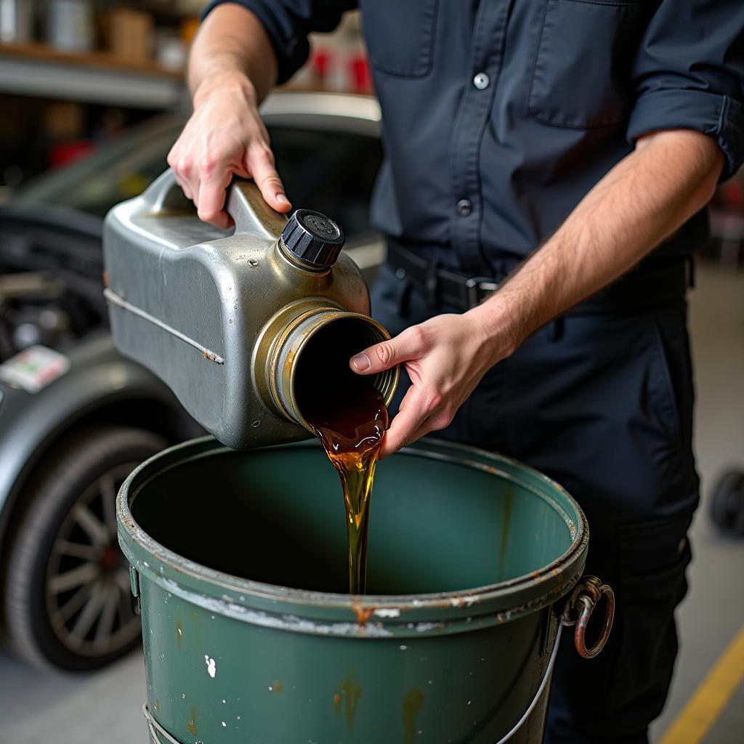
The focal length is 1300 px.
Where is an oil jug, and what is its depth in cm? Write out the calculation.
Location: (233, 306)
Edge pixels: (105, 219), (389, 402)
Apparent span = √((389 − 105)² + (402 − 219)²) = 338 px
True span ≈ 37.5 cm
Distance from the camera = focal length × true span ÷ apparent span = 1300 × 37.5 ÷ 338 = 144.2 cm
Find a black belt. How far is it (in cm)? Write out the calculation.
Location: (479, 288)
Edge pixels: (397, 275), (691, 285)
Apparent span = √((691 − 397)² + (285 − 275)²) = 294 px
True span ≈ 39.7 cm
Distance from the camera = focal length × true span ÷ apparent span = 1300 × 39.7 ÷ 294 = 175.5 cm
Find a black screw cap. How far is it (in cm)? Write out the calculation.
Location: (312, 238)
Edge pixels: (288, 221), (338, 256)
Apparent span = √((338 − 288)² + (256 − 221)²) = 61 px
True span ≈ 6.5 cm
Distance from the camera = focal length × true span ÷ apparent span = 1300 × 6.5 ÷ 61 = 138.5 cm
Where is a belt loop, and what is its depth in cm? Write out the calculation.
Location: (432, 284)
Edge pixels: (431, 307), (433, 260)
Apparent span = √((433 − 431)² + (307 − 260)²) = 47 px
True span ≈ 6.5 cm
Distance from the camera = focal length × true span ÷ apparent span = 1300 × 6.5 ÷ 47 = 179.8 cm
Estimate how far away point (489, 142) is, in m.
1.693
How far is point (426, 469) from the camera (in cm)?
168.6
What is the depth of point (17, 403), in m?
2.179
